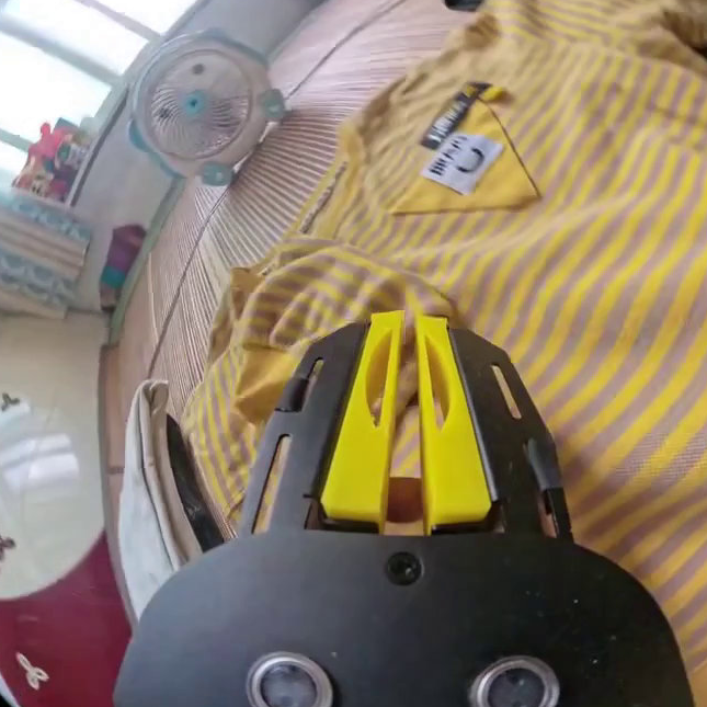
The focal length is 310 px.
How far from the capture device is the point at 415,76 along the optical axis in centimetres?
28.1

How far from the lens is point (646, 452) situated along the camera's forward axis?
0.095 metres

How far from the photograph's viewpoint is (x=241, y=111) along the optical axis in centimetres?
50.1

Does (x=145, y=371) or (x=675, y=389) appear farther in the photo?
(x=145, y=371)

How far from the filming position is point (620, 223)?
0.438ft

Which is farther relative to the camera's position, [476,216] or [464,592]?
[476,216]

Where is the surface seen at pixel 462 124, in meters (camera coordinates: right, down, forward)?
(0.096, -0.221, 0.234)

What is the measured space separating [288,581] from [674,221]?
0.242 m

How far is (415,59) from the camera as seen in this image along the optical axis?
0.307 metres

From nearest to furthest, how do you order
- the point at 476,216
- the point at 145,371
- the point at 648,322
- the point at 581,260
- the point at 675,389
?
1. the point at 675,389
2. the point at 648,322
3. the point at 581,260
4. the point at 476,216
5. the point at 145,371

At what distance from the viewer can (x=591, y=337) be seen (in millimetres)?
141

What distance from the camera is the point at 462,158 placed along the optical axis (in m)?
0.229

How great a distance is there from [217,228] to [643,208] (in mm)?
662

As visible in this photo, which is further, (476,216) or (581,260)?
(476,216)

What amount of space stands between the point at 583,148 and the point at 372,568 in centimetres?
28.3

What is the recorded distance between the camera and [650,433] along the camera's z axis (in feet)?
0.315

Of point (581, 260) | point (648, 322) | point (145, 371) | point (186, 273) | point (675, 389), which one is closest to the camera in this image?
point (675, 389)

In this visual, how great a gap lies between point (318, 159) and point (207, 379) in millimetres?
342

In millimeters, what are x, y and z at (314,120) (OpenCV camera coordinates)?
(-84, -393, 439)

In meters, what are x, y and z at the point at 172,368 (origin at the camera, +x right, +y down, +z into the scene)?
(-0.389, 0.036, 0.611)

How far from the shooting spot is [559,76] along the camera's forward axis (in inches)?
6.51

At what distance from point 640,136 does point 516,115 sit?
114 millimetres

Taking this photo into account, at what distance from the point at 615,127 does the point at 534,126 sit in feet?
0.234
